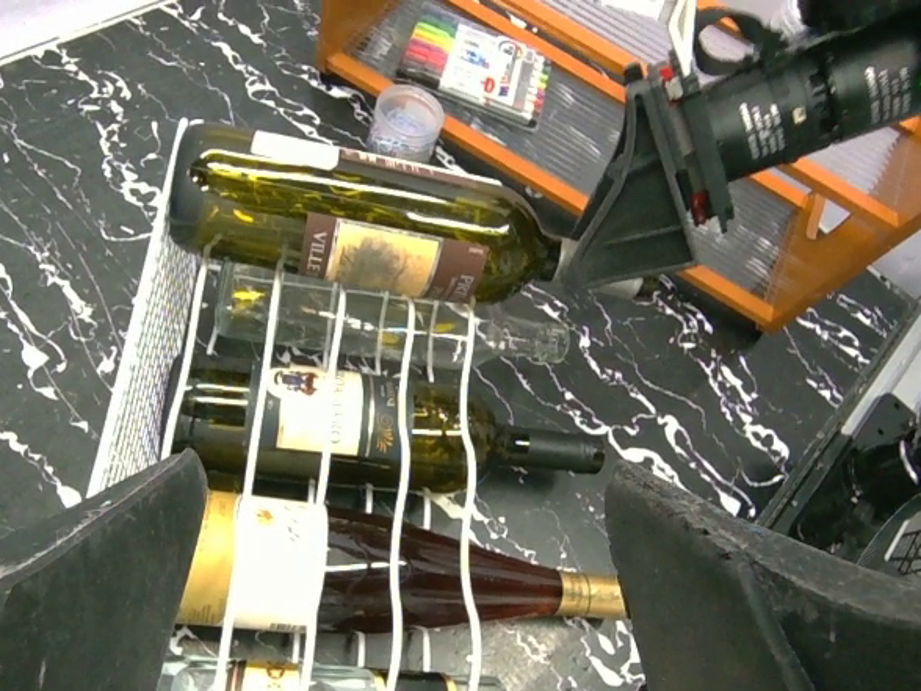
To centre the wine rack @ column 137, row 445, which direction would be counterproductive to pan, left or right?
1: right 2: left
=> 1
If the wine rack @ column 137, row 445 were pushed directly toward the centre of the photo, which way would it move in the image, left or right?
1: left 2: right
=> 2
